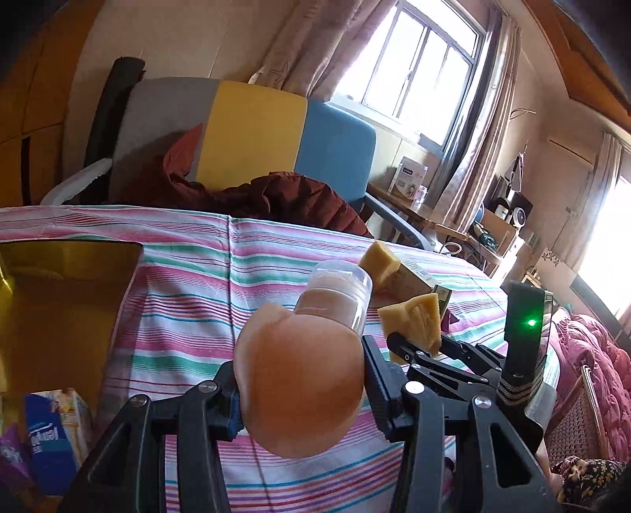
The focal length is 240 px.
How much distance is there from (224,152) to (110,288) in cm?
76.6

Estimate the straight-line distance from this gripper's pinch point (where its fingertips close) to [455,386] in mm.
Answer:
113

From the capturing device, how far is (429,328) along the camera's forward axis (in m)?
0.220

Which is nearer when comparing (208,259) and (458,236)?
(208,259)

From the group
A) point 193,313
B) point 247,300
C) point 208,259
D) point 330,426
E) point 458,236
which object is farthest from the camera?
point 458,236

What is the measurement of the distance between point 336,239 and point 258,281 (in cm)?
24.1

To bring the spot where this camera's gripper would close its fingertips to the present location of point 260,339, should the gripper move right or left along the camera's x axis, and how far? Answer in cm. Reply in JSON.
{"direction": "left", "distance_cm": 1.8}

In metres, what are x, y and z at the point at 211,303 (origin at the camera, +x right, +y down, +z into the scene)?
(-0.101, 0.029, 0.231)

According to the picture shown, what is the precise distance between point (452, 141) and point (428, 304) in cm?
183.2

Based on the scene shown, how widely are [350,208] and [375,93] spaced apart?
106.8 cm

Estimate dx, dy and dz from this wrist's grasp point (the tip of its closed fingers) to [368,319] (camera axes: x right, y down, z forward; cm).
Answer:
(7.7, 2.3, 17.3)

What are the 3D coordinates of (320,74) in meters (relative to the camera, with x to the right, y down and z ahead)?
(0.049, -0.913, 0.823)

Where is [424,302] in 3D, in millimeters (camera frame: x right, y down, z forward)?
(116, 27, 224)

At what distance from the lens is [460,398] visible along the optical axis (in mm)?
119

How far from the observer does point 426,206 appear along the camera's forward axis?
5.351 ft

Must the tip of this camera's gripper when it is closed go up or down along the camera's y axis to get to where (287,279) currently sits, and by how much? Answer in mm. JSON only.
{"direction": "up", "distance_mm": 29}

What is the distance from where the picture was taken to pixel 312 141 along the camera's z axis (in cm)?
89.2

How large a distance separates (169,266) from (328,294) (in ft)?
0.737

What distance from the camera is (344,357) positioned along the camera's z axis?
90 millimetres

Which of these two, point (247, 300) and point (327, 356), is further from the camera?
point (247, 300)

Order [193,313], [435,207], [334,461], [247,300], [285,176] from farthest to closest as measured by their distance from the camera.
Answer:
[435,207] > [285,176] > [247,300] > [193,313] > [334,461]

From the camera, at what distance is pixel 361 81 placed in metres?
1.067

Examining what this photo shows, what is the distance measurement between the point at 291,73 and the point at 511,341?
122.7 cm

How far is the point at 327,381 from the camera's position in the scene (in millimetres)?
83

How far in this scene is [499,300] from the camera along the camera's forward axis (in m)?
0.575

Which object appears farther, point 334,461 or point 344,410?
point 334,461

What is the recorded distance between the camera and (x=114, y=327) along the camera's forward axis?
115 mm
